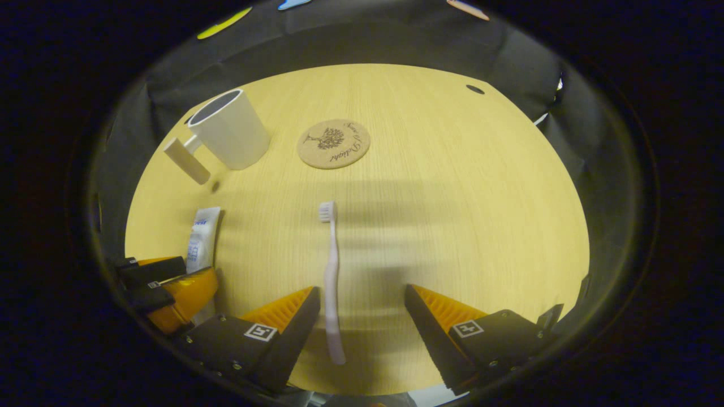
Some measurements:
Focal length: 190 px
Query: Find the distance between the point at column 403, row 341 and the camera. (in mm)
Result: roughly 144mm
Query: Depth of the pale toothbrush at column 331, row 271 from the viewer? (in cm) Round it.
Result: roughly 17cm
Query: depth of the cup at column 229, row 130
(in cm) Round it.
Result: roughly 16cm
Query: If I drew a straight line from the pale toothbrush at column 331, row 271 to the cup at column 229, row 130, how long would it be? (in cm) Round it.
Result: roughly 22cm
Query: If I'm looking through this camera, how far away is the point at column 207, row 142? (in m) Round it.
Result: roughly 0.16m
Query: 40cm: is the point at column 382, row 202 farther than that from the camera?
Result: no
